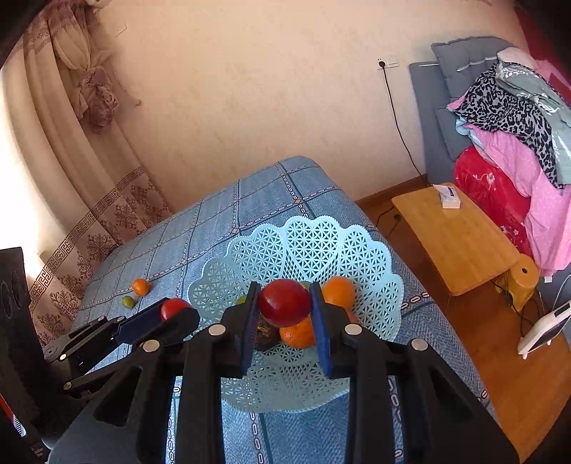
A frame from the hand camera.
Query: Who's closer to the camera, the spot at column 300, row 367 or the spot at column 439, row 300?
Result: the spot at column 300, row 367
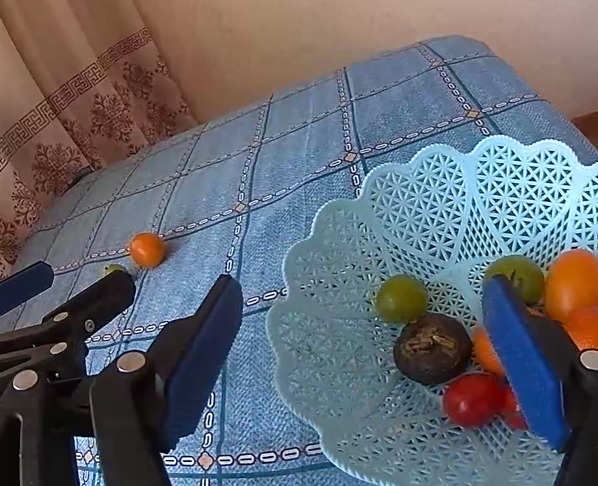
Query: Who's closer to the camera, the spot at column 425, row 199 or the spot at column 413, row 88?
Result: the spot at column 425, row 199
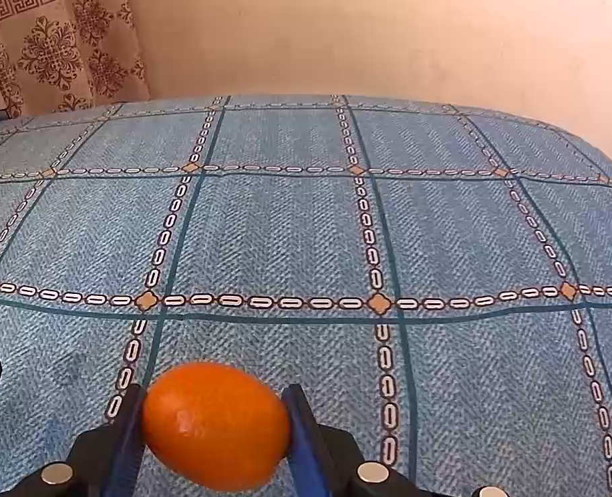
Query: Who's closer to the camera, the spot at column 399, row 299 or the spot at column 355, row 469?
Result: the spot at column 355, row 469
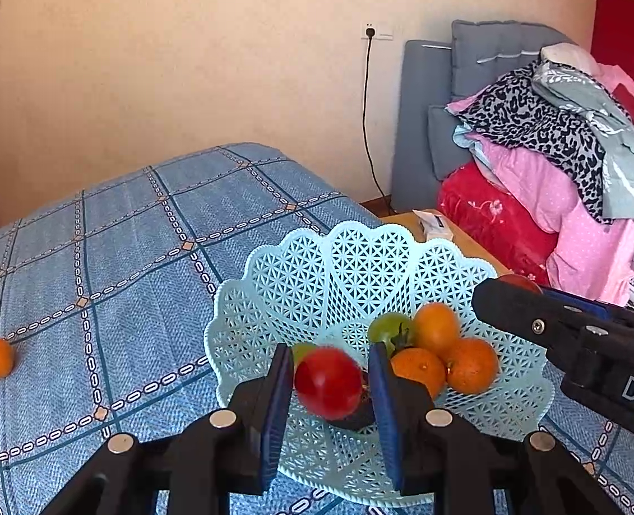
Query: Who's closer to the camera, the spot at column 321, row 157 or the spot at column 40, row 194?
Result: the spot at column 40, row 194
